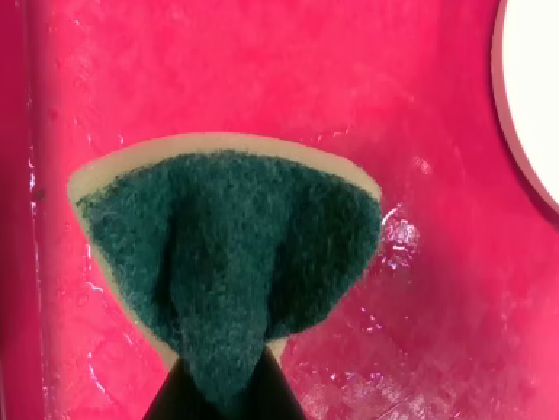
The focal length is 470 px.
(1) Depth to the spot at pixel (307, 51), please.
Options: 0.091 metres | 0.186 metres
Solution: 0.186 metres
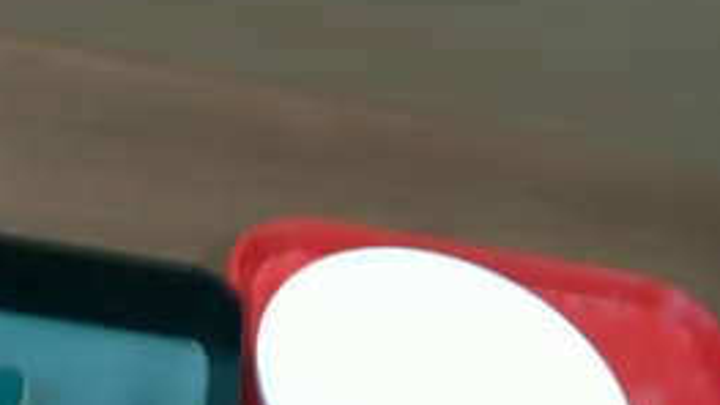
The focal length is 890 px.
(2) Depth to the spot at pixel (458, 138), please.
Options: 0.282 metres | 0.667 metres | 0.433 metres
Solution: 0.667 metres
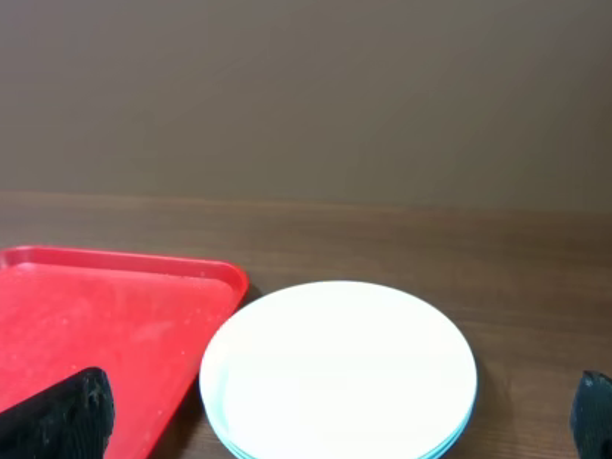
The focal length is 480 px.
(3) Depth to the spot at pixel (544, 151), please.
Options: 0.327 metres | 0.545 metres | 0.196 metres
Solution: 0.545 metres
